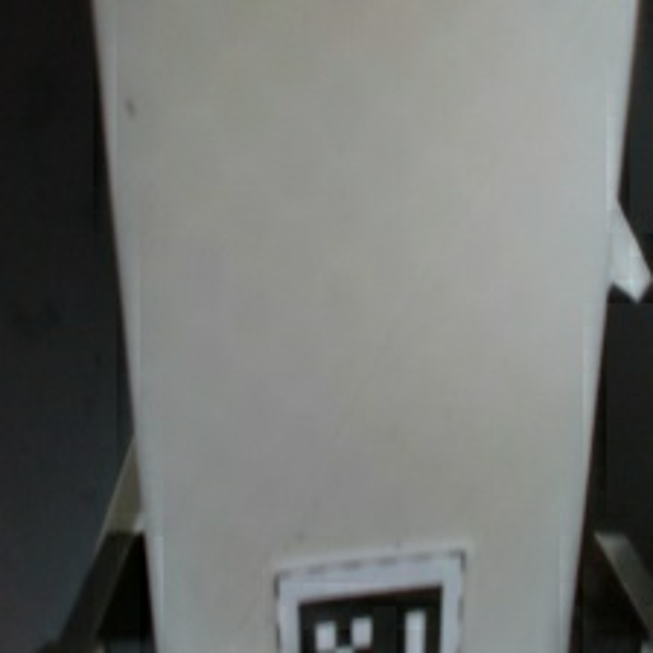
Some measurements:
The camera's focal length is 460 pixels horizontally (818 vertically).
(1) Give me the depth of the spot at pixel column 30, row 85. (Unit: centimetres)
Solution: 19.3 centimetres.
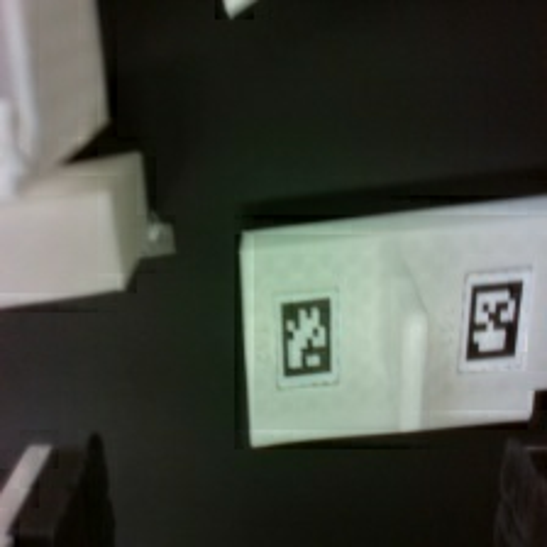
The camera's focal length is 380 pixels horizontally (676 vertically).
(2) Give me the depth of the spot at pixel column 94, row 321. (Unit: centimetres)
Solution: 17.0 centimetres.
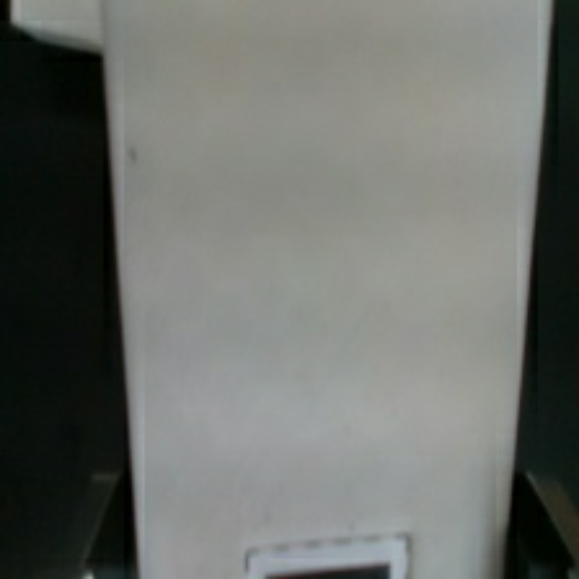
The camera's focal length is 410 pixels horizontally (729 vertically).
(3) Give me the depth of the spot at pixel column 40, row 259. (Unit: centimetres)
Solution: 20.8 centimetres.
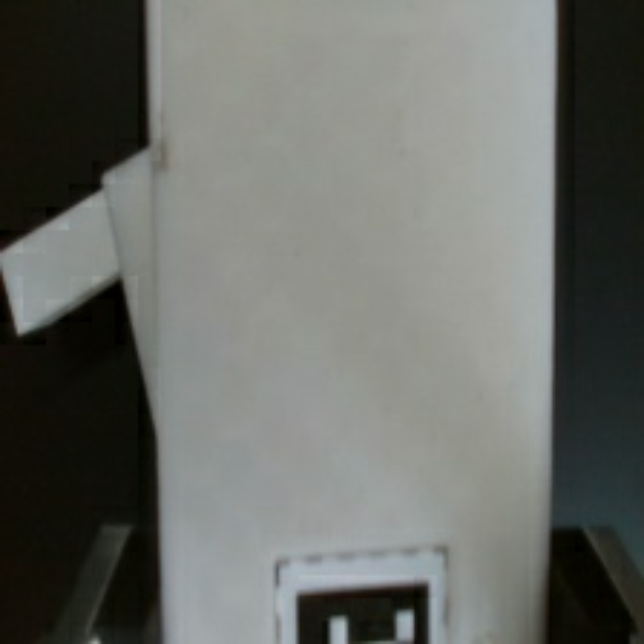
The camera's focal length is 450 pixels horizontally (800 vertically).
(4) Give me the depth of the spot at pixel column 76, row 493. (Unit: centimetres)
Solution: 22.5 centimetres.
